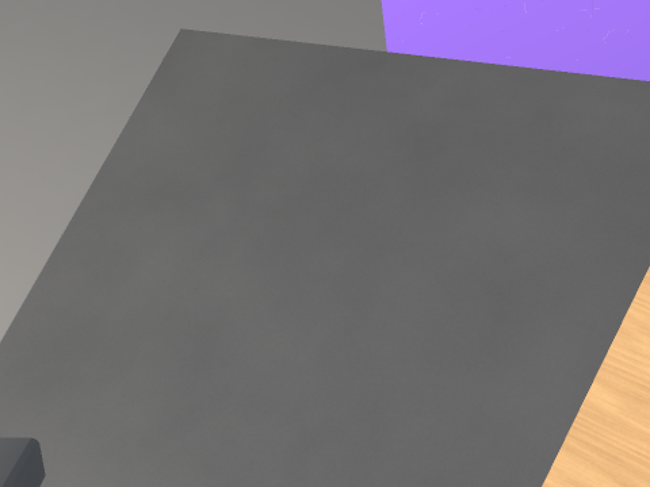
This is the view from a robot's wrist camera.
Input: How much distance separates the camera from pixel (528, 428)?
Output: 9 in
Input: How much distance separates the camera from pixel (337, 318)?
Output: 10 in
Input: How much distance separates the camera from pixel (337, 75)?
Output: 12 in
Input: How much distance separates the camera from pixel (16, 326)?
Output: 10 in
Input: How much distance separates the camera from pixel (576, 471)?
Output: 8 in
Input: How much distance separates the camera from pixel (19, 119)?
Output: 65 in
